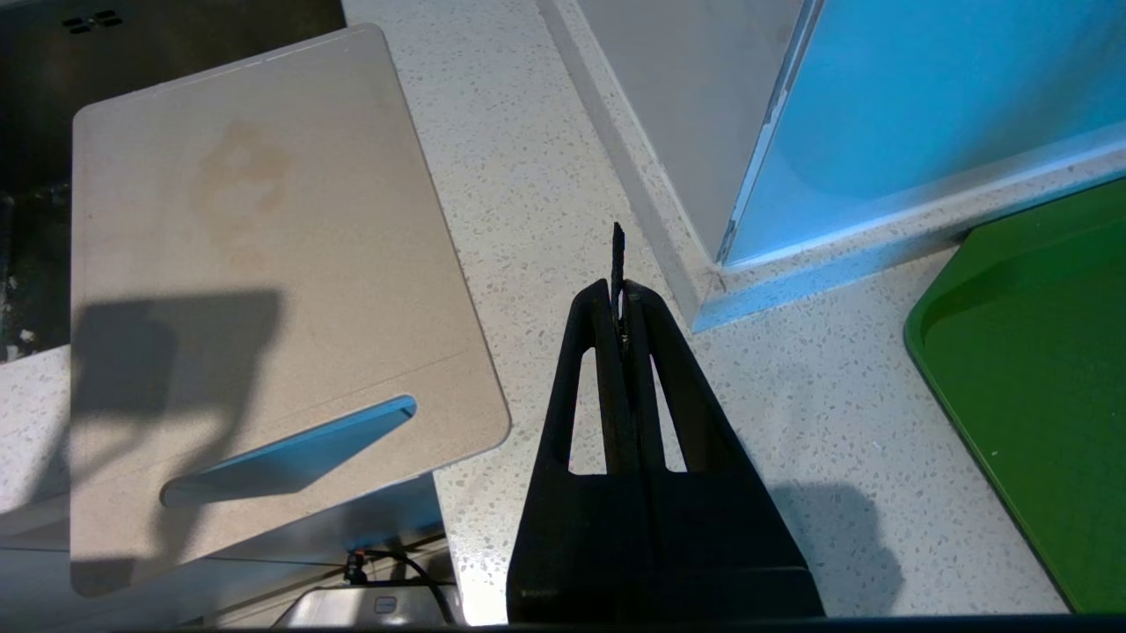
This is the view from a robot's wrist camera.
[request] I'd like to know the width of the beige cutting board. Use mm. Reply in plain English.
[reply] That'd be about 250 millimetres.
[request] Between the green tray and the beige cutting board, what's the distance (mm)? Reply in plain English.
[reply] approx 483 millimetres
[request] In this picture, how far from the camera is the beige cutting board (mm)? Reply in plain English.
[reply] Roughly 369 millimetres.
